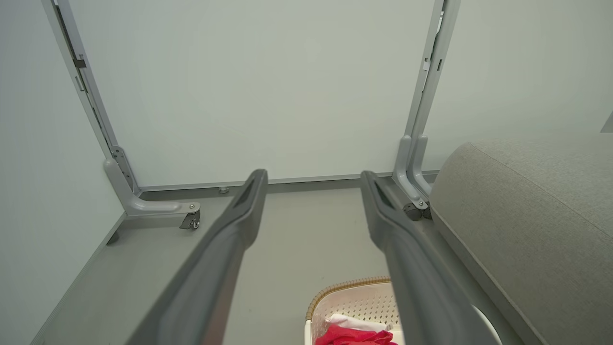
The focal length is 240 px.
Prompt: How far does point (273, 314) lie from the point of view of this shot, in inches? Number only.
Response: 21.4

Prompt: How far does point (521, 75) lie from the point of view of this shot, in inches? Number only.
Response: 31.5

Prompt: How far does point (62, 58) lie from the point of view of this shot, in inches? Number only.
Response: 18.9

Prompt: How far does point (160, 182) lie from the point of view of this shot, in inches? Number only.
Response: 31.8

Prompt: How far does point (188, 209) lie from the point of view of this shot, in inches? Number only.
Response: 28.9

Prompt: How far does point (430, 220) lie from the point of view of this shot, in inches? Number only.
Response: 32.0

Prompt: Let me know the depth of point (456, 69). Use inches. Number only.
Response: 29.9

